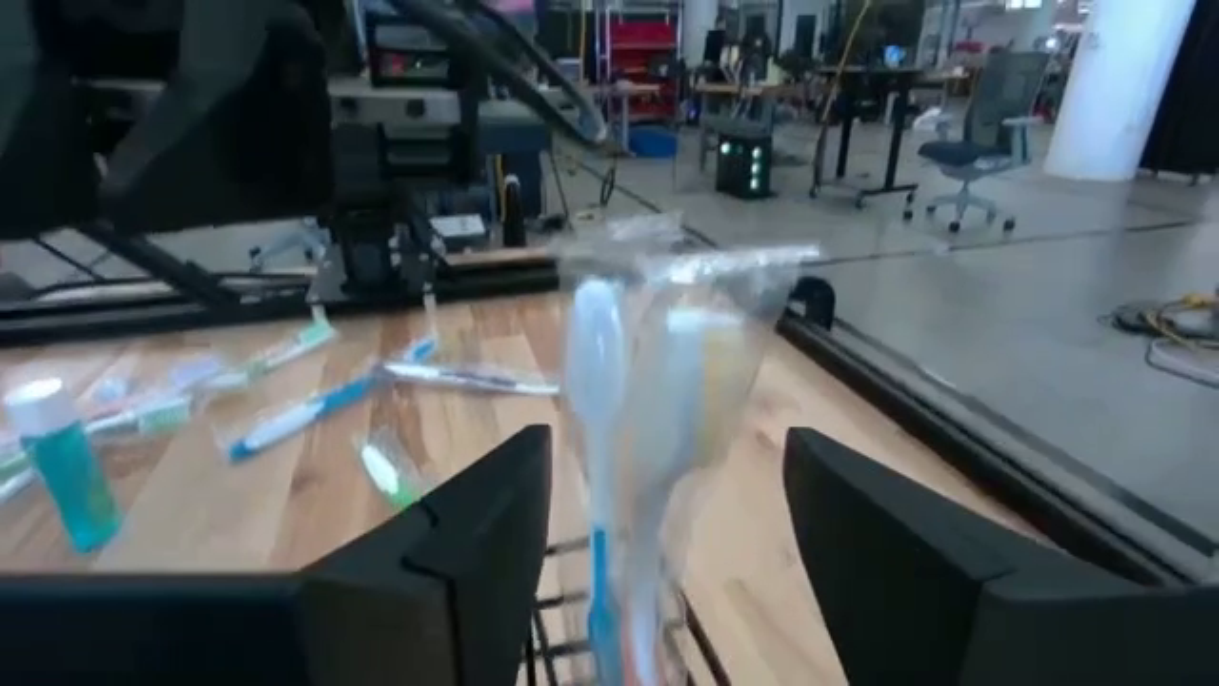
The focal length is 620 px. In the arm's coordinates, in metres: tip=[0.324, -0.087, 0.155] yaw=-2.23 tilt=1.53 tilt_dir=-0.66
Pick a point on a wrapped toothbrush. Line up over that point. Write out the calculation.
Wrapped toothbrush: pixel (614, 399)
Going straight down, the gripper lands at: (669, 451)
Error right in the image ≈ -0.009 m
Error up in the image ≈ 0.013 m
Image right, in the arm's axes = (cos(yaw), sin(yaw)) = (cos(-2.23), sin(-2.23)) = (-0.612, -0.790)
Image up, in the arm's axes = (-sin(yaw), cos(yaw)) = (0.790, -0.612)
Move = error right × image right + error up × image up = -0.009 × (-0.612, -0.790) + 0.013 × (0.790, -0.612) = (0.016, -0.001) m
New position = tip + move = (0.324, -0.087) + (0.016, -0.001) = (0.340, -0.088) m
Length of the move = √(0.016² + (-0.001)²) = 0.016 m
Lined up before moving (within 0.02 m)? 0.016 < 0.02, so yes
